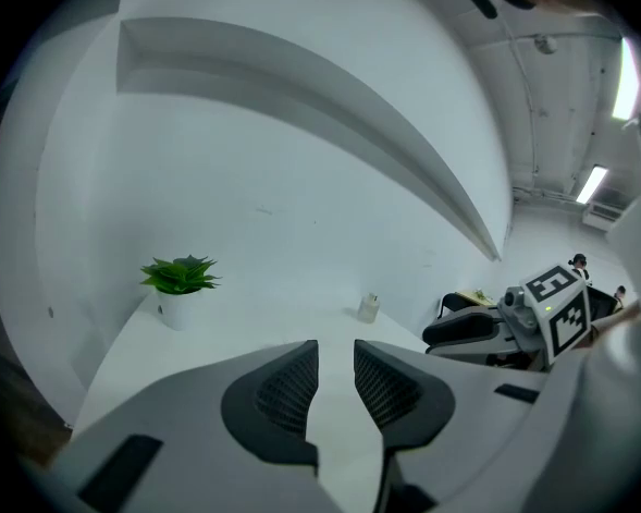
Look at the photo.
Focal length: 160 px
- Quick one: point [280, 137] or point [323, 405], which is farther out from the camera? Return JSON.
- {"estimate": "point [280, 137]"}
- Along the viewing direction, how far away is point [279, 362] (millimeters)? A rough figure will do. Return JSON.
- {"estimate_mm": 80}
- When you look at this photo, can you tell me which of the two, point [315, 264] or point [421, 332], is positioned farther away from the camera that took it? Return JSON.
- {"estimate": "point [421, 332]"}
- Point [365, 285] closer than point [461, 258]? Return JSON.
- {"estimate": true}
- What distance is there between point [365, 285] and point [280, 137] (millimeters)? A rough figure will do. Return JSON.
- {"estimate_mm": 696}
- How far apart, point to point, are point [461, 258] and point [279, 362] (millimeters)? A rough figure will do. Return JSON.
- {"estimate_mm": 1979}
